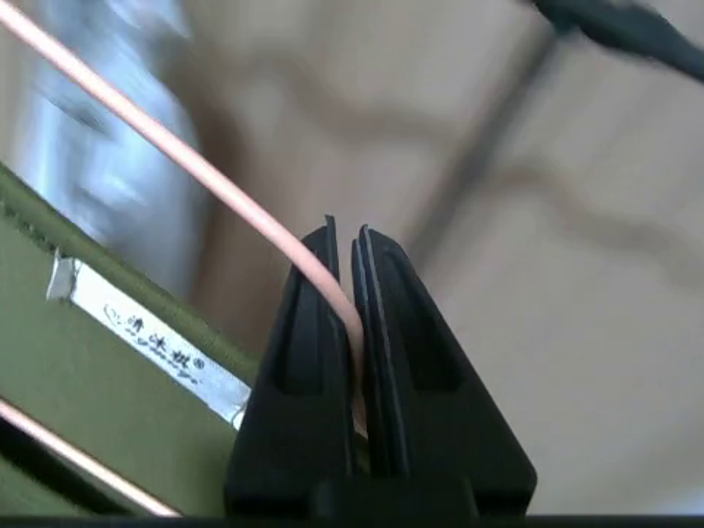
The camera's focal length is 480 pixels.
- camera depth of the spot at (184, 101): 64.3 cm
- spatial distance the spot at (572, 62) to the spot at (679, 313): 46.4 cm
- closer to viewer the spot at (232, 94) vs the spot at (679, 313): the spot at (232, 94)
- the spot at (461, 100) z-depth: 60.1 cm
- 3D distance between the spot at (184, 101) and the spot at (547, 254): 57.6 cm
